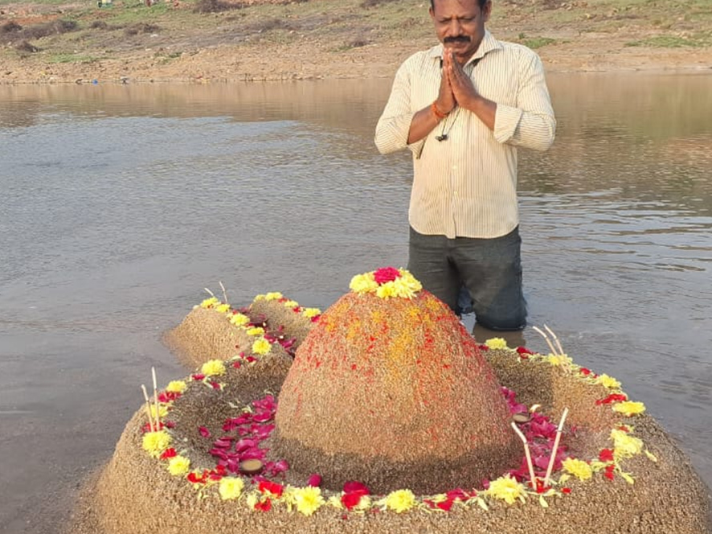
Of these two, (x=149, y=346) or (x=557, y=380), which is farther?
(x=149, y=346)

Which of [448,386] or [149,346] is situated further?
[149,346]

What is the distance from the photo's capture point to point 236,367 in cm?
412

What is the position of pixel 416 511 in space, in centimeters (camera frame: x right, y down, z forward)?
(21, 84, 272)

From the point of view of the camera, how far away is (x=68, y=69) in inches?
1291

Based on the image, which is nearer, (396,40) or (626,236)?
(626,236)

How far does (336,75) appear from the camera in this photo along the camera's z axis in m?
27.4

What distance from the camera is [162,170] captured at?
1291 cm

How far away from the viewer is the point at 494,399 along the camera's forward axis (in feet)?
10.4

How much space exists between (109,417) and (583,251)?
16.3ft

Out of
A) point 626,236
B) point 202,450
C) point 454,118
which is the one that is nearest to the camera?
point 202,450

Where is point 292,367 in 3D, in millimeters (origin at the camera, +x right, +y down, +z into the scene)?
(-270, 429, 3311)

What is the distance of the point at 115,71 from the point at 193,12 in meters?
11.7

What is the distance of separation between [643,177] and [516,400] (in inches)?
310

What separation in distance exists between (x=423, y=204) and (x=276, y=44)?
2974 centimetres

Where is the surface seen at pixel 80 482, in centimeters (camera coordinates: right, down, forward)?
(-139, 109, 388)

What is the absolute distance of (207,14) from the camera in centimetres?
4114

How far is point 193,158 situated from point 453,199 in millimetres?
10408

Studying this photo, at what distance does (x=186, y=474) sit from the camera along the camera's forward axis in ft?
9.78

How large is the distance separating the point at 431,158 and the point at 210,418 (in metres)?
1.73

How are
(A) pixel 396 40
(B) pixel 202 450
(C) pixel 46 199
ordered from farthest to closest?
(A) pixel 396 40 > (C) pixel 46 199 > (B) pixel 202 450

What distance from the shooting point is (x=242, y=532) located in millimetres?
2770

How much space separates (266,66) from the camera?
1158 inches
